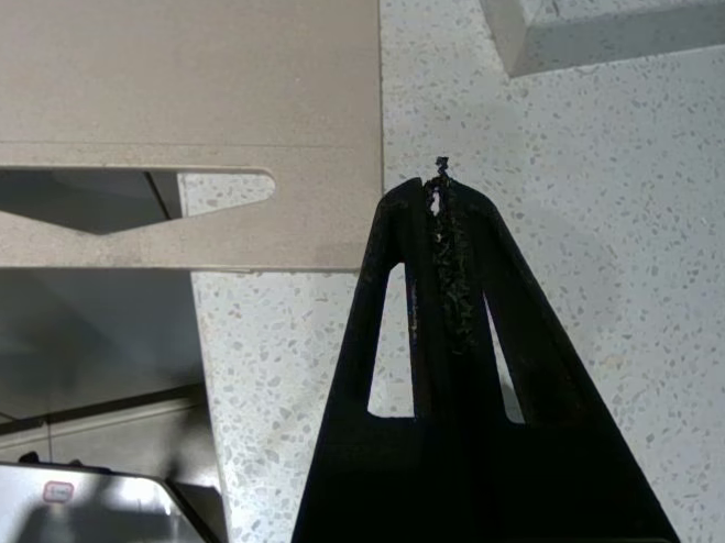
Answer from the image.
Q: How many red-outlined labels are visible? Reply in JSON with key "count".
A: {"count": 1}
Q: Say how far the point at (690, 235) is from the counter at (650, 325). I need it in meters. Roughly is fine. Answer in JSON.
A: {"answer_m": 0.05}
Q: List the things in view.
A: A black gripper, a speckled white counter, a beige panel with a slot, a pale block-like object at the top right, a tiled floor and a silvery object with a red-outlined label.
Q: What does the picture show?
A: A black gripper with a worn, ragged tip is held over a white speckled counter, next to a flat beige panel with a slot cut in it.
